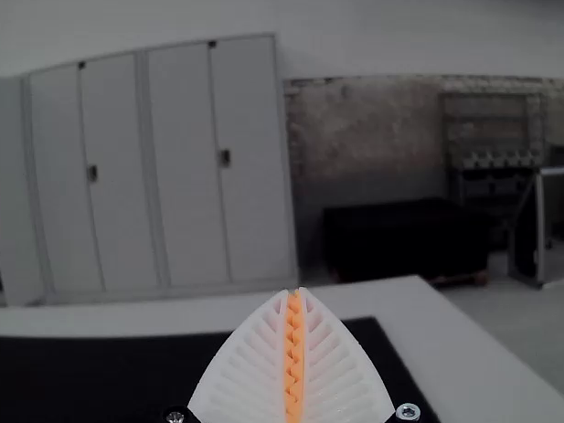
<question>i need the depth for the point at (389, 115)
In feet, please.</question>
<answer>13.1 feet</answer>
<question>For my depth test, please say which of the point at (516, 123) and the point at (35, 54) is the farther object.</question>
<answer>The point at (516, 123)</answer>
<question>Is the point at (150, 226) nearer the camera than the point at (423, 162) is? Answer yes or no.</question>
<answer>Yes</answer>
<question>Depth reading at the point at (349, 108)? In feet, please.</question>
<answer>13.0 feet</answer>
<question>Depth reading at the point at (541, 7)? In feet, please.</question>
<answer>12.2 feet</answer>
